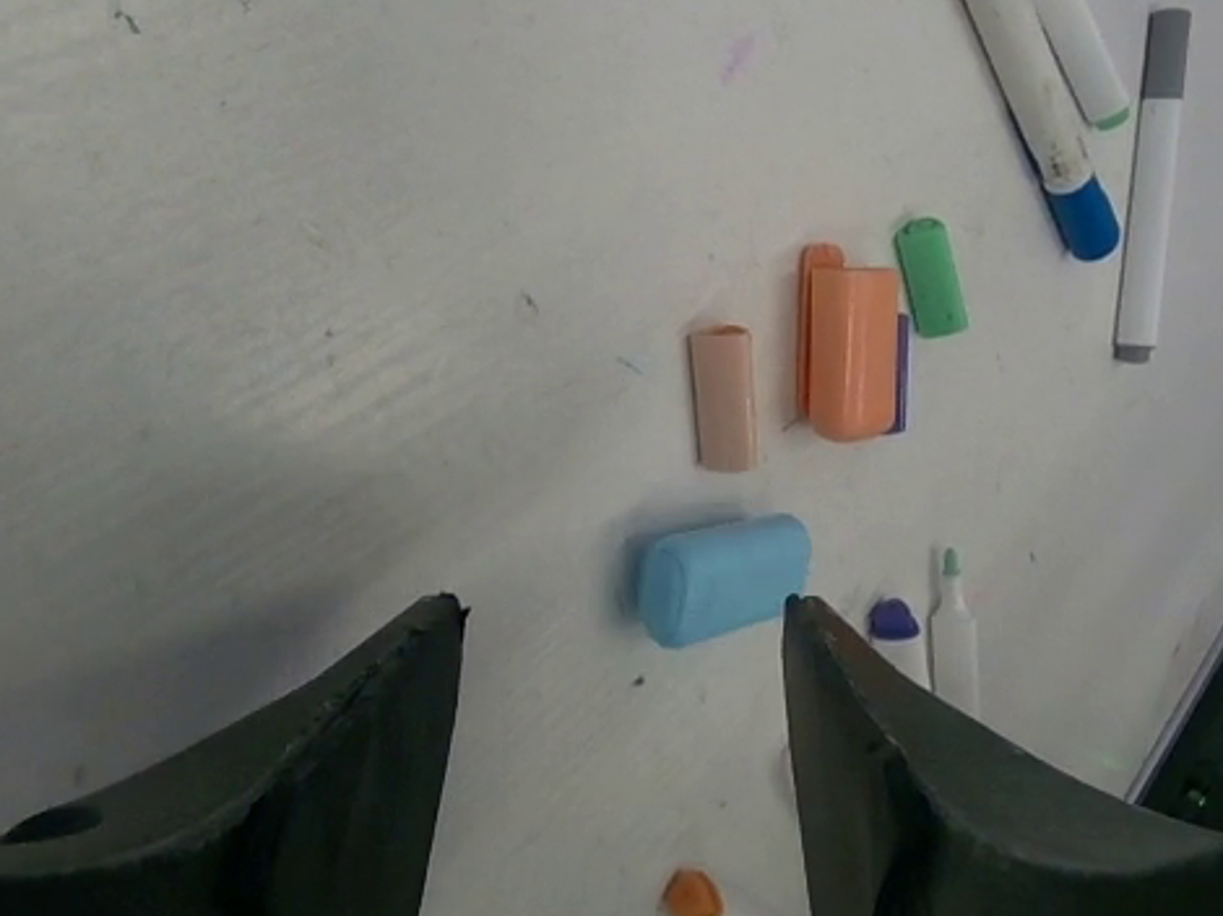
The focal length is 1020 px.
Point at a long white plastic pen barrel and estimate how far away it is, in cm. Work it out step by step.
Position in the image: (1172, 24)
Edges: (1134, 363), (1173, 8)
Size in pixels = √((1173 - 1134)² + (363 - 8)²) = 357 px
Physical size ≈ 12.2 cm
Distance = focal length × physical size / size in pixels = 1020 × 12.2 / 357 = 34.9 cm
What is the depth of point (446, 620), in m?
0.133
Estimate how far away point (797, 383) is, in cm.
24.1
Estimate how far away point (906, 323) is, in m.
0.251
